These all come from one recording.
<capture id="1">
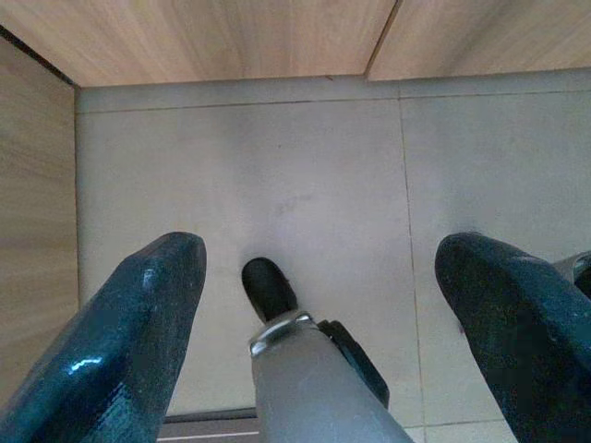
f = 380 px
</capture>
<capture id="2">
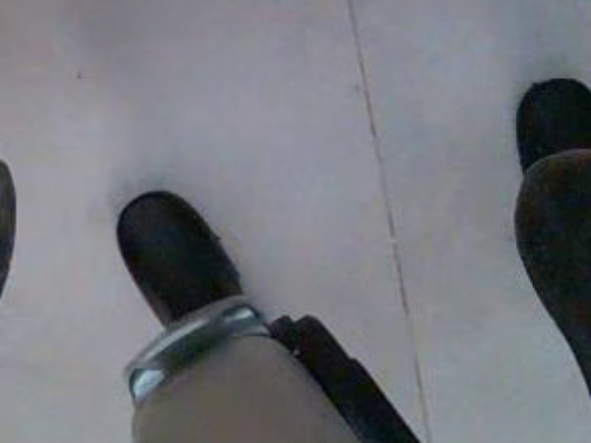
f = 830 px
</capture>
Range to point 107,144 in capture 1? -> 64.8 centimetres
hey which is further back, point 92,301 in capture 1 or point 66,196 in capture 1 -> point 66,196 in capture 1
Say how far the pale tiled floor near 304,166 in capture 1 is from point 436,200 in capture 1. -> 24.4 centimetres
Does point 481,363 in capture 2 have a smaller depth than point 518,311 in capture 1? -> nope
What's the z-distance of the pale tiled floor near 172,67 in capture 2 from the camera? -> 63.9 centimetres
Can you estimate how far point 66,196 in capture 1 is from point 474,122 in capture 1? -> 70.8 centimetres
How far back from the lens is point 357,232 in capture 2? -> 67.0 centimetres
